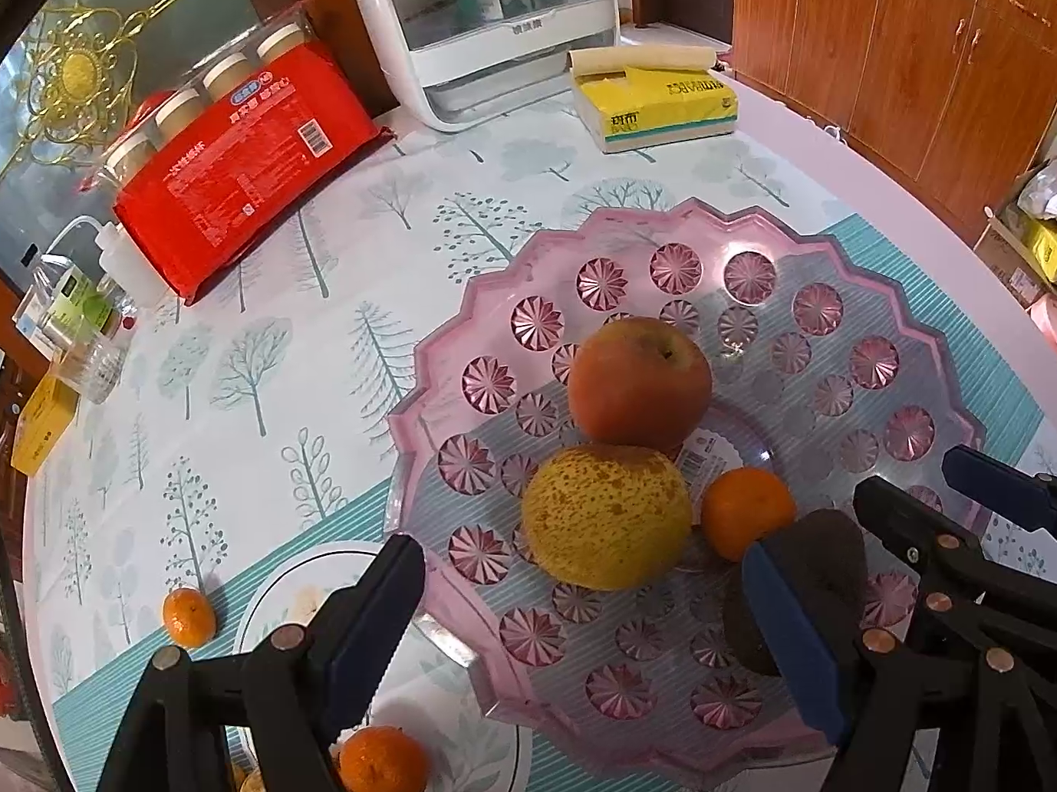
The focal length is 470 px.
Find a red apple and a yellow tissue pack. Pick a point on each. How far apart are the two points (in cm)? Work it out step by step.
Red apple: at (642, 380), depth: about 20.7 cm
Yellow tissue pack: at (638, 107), depth: about 34.1 cm
Gap in the image plane: about 25.2 cm
Depth gap = 34.1 - 20.7 = 13.4 cm
Total distance = sqrt(gap in the image plane^2 + depth gap^2) = sqrt(25.2^2 + 13.4^2) = 28.5 cm
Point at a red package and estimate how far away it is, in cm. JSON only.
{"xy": [212, 190], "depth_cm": 32.4}
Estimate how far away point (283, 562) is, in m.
0.25
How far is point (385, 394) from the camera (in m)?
0.29
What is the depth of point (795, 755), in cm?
12.2
